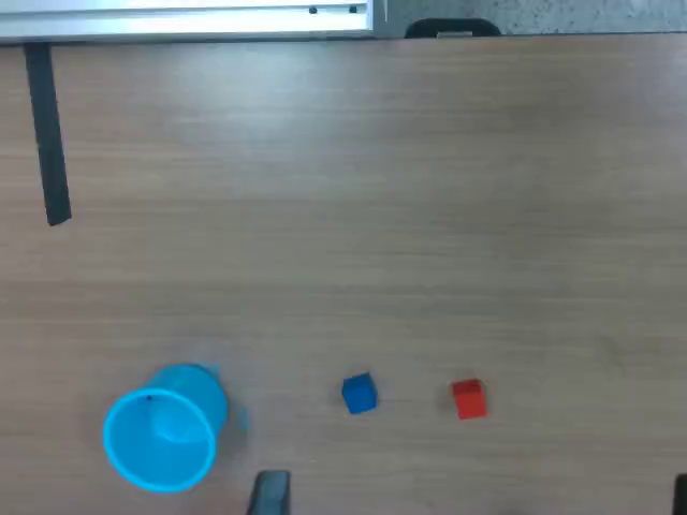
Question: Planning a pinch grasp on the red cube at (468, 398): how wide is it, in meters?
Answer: 0.026 meters.

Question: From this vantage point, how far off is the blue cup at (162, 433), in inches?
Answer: 25.3 inches.

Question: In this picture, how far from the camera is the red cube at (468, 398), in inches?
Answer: 23.1 inches.

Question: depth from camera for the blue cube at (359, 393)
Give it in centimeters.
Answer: 59.6 centimeters.

